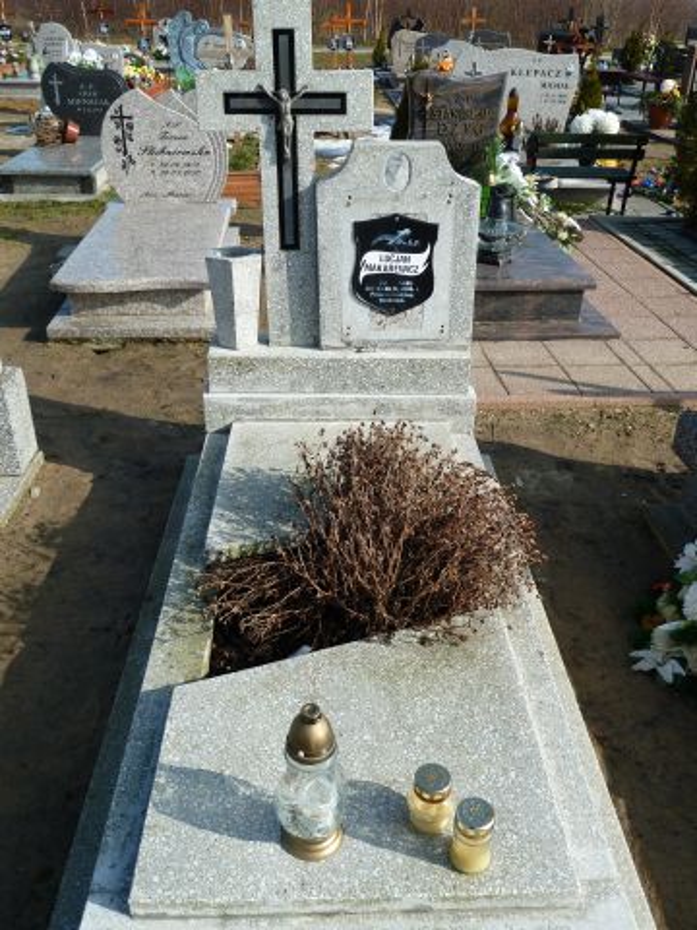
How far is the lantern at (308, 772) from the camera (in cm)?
141.8
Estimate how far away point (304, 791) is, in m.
1.36
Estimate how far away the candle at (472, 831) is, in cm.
143.5
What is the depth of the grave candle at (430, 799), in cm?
150.9
